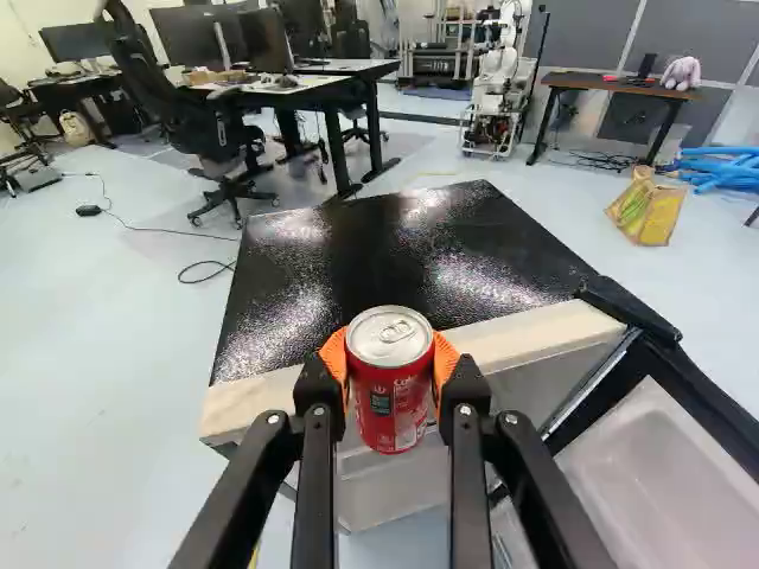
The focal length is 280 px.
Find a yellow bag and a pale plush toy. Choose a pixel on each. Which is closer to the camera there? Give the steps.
Yellow bag: pixel (646, 210), depth ~ 166.9 cm
Pale plush toy: pixel (681, 76), depth ~ 184.7 cm
Depths: 166.9 < 184.7
Closer to the camera: yellow bag
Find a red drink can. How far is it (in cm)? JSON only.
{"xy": [388, 338], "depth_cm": 15.9}
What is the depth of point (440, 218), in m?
0.47
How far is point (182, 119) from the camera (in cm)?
156.7
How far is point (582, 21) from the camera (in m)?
2.19
